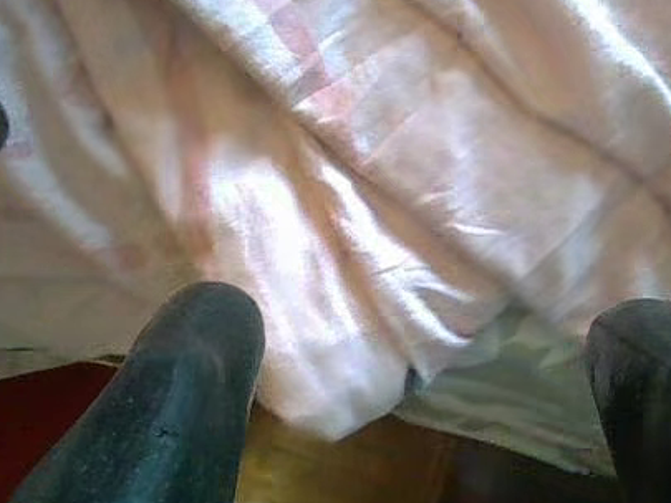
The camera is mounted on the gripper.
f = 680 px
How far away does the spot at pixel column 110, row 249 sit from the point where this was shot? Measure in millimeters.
247 mm

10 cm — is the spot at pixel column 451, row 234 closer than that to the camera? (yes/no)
No

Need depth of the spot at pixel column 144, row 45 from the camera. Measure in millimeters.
223 mm

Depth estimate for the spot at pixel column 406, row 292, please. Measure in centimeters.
23.2 cm

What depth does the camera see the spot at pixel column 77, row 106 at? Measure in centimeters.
23.1 cm

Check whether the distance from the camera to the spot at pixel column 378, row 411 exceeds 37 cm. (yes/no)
No

